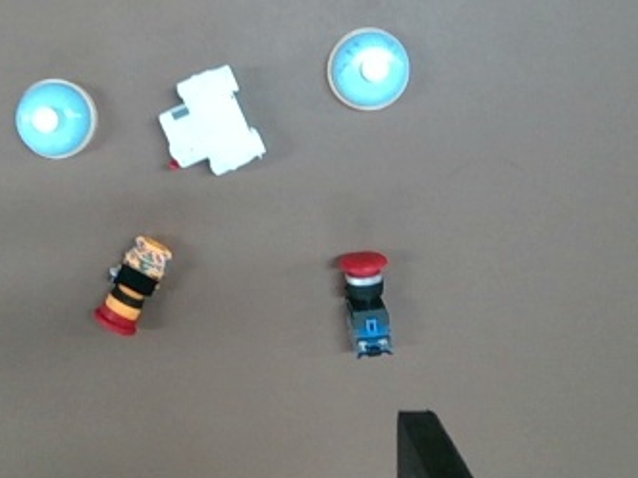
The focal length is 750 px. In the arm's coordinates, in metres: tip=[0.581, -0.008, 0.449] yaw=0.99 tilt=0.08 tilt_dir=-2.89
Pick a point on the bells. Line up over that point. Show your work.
Bells: at (54, 116)
Spot straight below the gripper: (240, 193)
Error right in the picture ~ -0.142 m
Error up in the picture ~ 0.066 m
Picture right, in the arm's axes = (cos(yaw), sin(yaw)) = (cos(0.99), sin(0.99)) = (0.549, 0.836)
Picture up, in the arm's axes = (-sin(yaw), cos(yaw)) = (-0.836, 0.549)
Move = error right * picture right + error up * picture up = -0.142 * (0.549, 0.836) + 0.066 * (-0.836, 0.549) = (-0.133, -0.082) m
New position = tip + move = (0.581, -0.008) + (-0.133, -0.082) = (0.448, -0.090) m
Distance to move = sqrt((-0.133)**2 + (-0.082)**2) = 0.156 m
Lined up already (within 0.02 m)? 0.156 >= 0.02, so no
